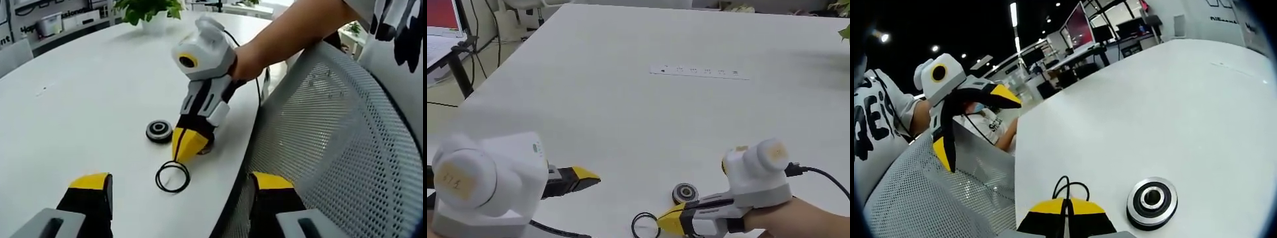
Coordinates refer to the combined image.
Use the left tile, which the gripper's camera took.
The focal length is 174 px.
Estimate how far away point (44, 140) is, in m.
0.256
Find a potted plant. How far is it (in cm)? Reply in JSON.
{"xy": [146, 1], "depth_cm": 76.9}
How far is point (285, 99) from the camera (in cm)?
29.7
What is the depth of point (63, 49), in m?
0.814
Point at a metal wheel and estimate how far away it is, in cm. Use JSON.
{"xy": [160, 132], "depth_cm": 26.8}
